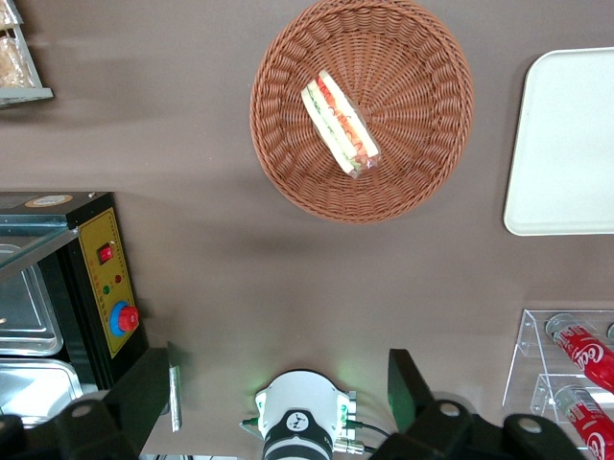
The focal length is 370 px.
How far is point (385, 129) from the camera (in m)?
0.535
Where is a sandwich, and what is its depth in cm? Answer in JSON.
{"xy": [338, 122], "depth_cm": 46.2}
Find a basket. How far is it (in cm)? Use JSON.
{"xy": [413, 114], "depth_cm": 52.5}
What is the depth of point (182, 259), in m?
0.648
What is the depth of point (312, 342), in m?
0.703
